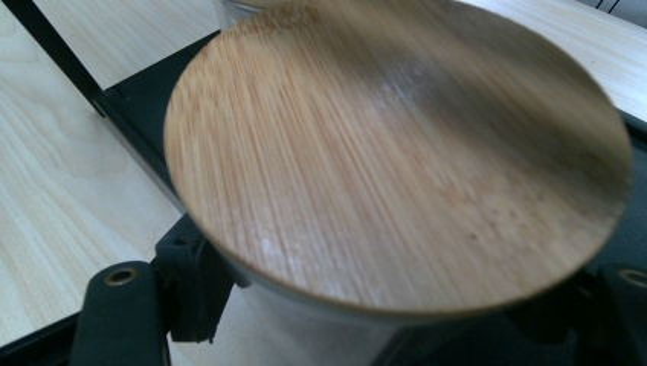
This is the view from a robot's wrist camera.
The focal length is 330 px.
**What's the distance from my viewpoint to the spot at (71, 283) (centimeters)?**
about 14.8 centimetres

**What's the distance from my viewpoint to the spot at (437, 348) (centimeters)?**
about 12.2 centimetres

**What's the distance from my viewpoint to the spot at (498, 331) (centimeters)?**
about 12.8 centimetres

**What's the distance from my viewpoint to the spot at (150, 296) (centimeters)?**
about 6.2 centimetres

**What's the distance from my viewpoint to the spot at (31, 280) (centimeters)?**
about 14.8 centimetres

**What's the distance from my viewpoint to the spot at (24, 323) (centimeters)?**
about 13.9 centimetres

